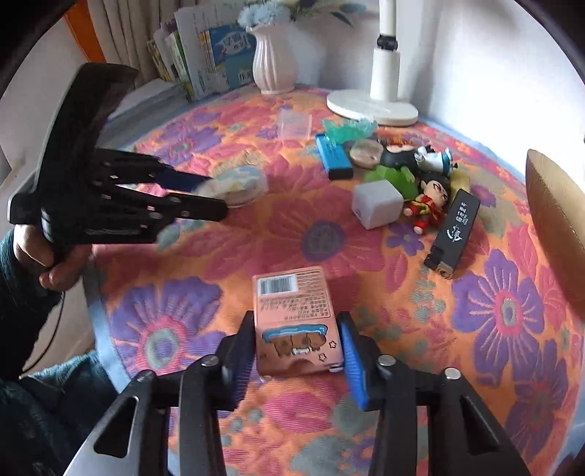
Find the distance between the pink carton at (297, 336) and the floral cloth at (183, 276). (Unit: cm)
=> 9.5
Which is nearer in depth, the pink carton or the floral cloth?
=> pink carton
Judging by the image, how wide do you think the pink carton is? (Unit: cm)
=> 3.9
